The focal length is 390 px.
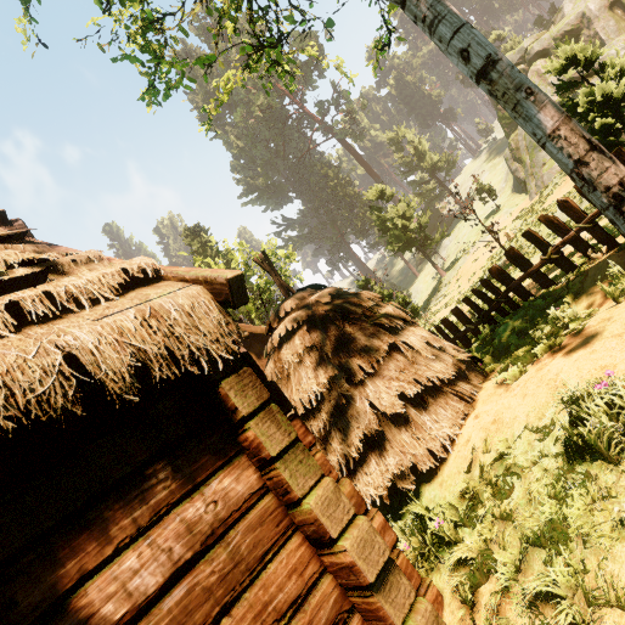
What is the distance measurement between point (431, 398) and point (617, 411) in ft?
7.40

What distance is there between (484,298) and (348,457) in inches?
242

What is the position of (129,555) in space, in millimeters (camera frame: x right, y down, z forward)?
(-1135, 1514, 2556)

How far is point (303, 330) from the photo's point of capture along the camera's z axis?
18.2ft

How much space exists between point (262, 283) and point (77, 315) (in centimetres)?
2120

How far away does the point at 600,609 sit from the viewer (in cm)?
213

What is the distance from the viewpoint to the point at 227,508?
116 inches

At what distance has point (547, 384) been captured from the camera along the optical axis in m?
3.92

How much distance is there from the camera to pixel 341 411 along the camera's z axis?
506cm

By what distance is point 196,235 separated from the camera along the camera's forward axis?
43.0 metres

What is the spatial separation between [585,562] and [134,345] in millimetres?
3278

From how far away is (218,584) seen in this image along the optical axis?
8.84 feet

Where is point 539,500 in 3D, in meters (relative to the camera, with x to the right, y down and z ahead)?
(1.78, 1.47, 2.98)

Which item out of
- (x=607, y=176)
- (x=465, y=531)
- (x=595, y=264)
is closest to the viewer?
(x=465, y=531)

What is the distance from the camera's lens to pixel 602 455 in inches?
105

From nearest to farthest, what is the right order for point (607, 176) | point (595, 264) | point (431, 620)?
point (431, 620), point (607, 176), point (595, 264)

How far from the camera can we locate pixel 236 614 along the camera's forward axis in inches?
105

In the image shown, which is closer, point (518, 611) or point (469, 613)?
point (518, 611)

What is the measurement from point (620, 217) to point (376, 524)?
5500 mm

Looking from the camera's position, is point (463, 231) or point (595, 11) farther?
point (463, 231)

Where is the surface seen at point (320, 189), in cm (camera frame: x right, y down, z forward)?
(155, -2168, 6755)

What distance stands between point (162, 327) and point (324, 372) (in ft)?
8.57
